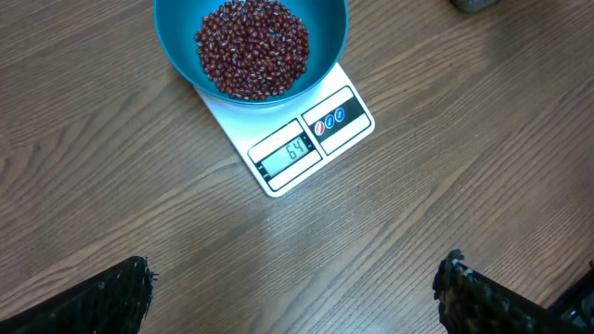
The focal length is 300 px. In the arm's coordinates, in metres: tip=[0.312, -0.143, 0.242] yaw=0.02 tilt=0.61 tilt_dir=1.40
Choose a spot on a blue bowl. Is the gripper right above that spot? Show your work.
Blue bowl: at (180, 14)
Going straight down, the gripper lands at: (267, 227)
Error right in the image ≈ -0.090 m
Error up in the image ≈ 0.202 m
Image right, in the arm's axes = (cos(yaw), sin(yaw)) = (cos(0.02), sin(0.02)) = (1.000, 0.020)
Image up, in the arm's axes = (-sin(yaw), cos(yaw)) = (-0.020, 1.000)
Move = error right * image right + error up * image up = -0.090 * (1.000, 0.020) + 0.202 * (-0.020, 1.000) = (-0.094, 0.200) m
Target = tip + move = (0.312, -0.143) + (-0.094, 0.200) = (0.218, 0.057) m
Length of the move = sqrt((-0.094)^2 + 0.200^2) = 0.221 m
Lined up (within 0.02 m)? 0.221 >= 0.02, so no
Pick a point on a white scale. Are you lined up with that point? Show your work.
White scale: at (290, 135)
Going straight down, the gripper lands at: (267, 227)
Error right in the image ≈ 0.021 m
Error up in the image ≈ 0.102 m
Image right, in the arm's axes = (cos(yaw), sin(yaw)) = (cos(0.02), sin(0.02)) = (1.000, 0.020)
Image up, in the arm's axes = (-sin(yaw), cos(yaw)) = (-0.020, 1.000)
Move = error right * image right + error up * image up = 0.021 * (1.000, 0.020) + 0.102 * (-0.020, 1.000) = (0.019, 0.102) m
Target = tip + move = (0.312, -0.143) + (0.019, 0.102) = (0.331, -0.041) m
Length of the move = sqrt(0.019^2 + 0.102^2) = 0.104 m
Lined up (within 0.02 m)? 0.104 >= 0.02, so no
